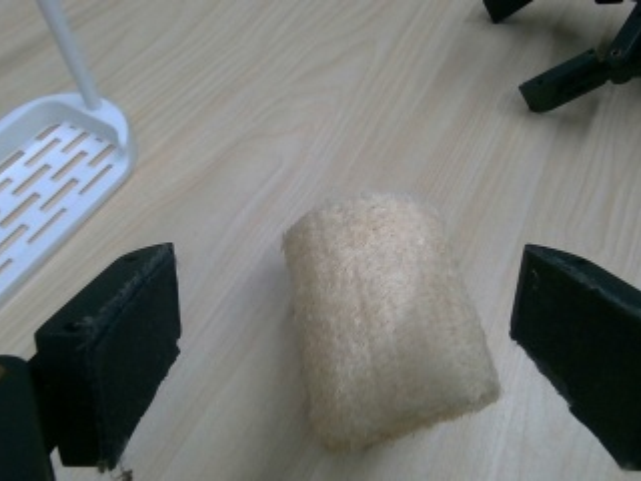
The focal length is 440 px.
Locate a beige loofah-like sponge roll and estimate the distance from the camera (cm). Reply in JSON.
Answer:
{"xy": [385, 317], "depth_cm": 12.8}

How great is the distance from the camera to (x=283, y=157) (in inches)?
9.20

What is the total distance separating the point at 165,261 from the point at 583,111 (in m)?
0.286

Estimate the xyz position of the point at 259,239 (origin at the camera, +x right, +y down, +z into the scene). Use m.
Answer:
(-0.029, -0.001, 0.205)

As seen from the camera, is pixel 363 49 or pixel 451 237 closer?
pixel 451 237

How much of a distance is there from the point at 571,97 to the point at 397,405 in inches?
8.84

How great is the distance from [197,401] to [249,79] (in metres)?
0.188

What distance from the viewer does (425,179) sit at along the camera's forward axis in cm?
23.6

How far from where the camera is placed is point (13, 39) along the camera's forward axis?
10.42 inches

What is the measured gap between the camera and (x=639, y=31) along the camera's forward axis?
225 mm

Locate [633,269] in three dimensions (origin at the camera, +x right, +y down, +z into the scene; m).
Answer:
(0.155, 0.014, 0.218)

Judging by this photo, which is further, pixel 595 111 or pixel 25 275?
pixel 595 111

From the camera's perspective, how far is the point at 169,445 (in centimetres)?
15.6

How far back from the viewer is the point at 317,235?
0.146 metres

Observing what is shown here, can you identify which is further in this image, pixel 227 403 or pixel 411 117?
pixel 411 117

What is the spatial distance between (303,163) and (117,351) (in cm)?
17.6

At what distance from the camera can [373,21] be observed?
31.0 centimetres

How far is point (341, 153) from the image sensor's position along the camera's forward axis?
24.0 centimetres
